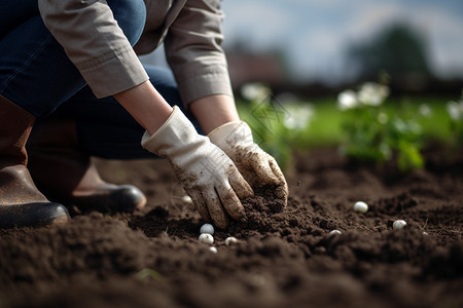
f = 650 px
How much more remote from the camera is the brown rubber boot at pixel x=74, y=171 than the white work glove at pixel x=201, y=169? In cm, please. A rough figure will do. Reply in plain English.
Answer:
Compared with the white work glove at pixel x=201, y=169, the brown rubber boot at pixel x=74, y=171 is farther from the lens by 19cm.
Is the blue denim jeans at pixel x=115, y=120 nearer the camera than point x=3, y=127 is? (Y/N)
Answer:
N.
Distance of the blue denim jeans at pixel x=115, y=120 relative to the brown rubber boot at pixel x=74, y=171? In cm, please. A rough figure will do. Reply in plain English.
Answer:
The vector from the brown rubber boot at pixel x=74, y=171 to the blue denim jeans at pixel x=115, y=120 has a length of 14cm.
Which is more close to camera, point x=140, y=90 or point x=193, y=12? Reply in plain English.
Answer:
In this photo, of point x=140, y=90 and point x=193, y=12, the one closer to the camera is point x=140, y=90.
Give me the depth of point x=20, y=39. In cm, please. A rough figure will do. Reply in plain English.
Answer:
Point x=20, y=39 appears at a camera distance of 118cm.
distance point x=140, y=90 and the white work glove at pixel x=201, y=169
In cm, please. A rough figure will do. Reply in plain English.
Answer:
Measured point to point, point x=140, y=90 and the white work glove at pixel x=201, y=169 are 18cm apart.
